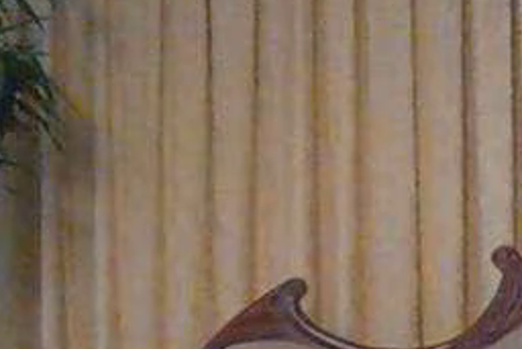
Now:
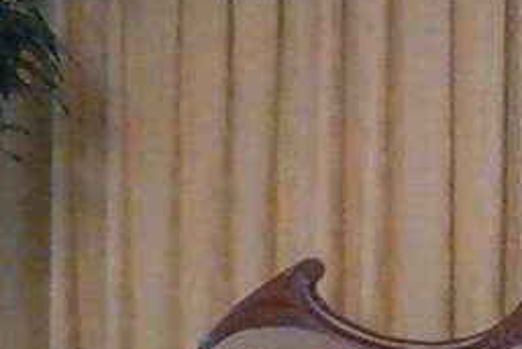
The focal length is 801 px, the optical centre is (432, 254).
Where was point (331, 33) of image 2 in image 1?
[304, 73]
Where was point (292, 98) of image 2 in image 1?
[269, 133]
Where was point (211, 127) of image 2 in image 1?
[193, 160]
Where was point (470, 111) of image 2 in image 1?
[432, 142]
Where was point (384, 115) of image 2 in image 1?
[354, 147]
